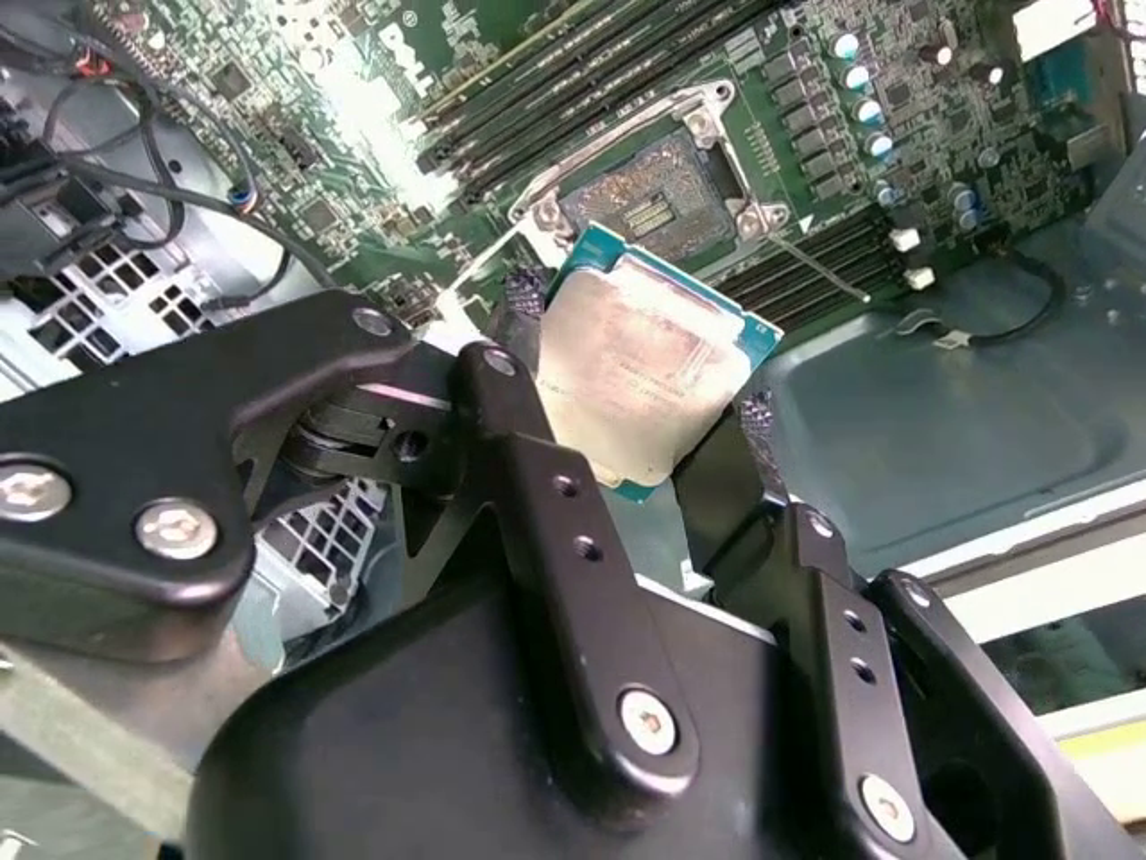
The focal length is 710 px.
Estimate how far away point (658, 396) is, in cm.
14.5
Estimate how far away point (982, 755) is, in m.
0.09
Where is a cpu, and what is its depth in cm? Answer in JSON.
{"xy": [649, 369], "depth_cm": 14.2}
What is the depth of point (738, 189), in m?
0.29
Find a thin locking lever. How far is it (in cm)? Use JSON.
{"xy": [826, 269], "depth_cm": 30.9}
